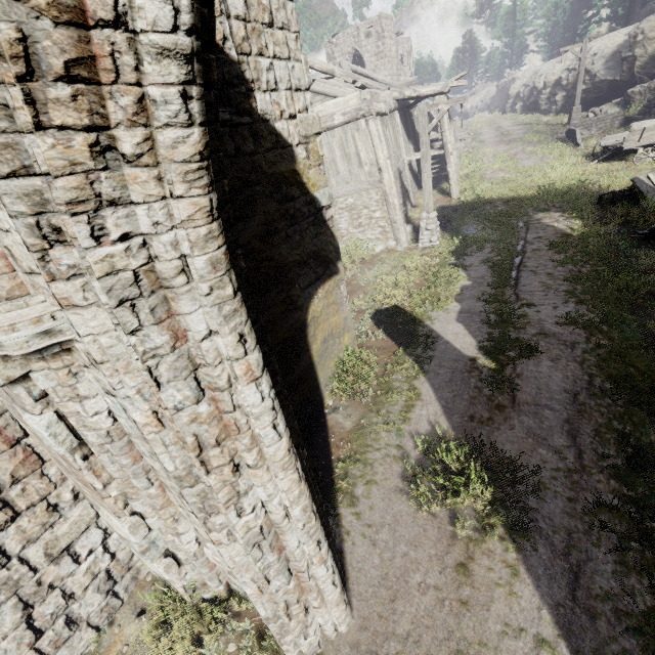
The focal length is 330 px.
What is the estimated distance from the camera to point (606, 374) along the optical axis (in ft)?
20.5

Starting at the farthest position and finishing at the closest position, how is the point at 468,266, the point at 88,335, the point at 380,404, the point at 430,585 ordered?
the point at 468,266
the point at 380,404
the point at 430,585
the point at 88,335

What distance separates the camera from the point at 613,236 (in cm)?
1016

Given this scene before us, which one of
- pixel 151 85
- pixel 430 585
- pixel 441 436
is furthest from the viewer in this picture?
pixel 441 436

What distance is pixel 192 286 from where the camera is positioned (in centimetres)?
197

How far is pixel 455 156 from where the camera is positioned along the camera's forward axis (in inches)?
698

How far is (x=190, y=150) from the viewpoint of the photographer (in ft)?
5.16

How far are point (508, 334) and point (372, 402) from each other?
3628 millimetres

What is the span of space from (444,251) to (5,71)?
1219 centimetres

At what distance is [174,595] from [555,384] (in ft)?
24.4

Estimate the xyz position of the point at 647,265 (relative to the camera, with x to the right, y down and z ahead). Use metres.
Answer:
(8.52, -1.65, 8.73)

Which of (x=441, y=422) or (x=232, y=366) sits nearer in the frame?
(x=232, y=366)

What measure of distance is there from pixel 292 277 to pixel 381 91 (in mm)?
12987

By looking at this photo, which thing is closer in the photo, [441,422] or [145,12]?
[145,12]

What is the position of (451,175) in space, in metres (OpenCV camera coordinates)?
(6.16, -7.53, 16.22)

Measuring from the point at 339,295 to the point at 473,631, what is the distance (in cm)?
595

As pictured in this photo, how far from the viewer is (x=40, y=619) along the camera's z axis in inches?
170

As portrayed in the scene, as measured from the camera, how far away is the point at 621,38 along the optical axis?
80.7ft

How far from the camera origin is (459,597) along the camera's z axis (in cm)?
420

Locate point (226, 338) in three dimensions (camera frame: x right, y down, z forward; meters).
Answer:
(-0.64, 0.07, 2.09)

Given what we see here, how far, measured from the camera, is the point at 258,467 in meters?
2.62

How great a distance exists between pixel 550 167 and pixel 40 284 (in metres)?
20.7
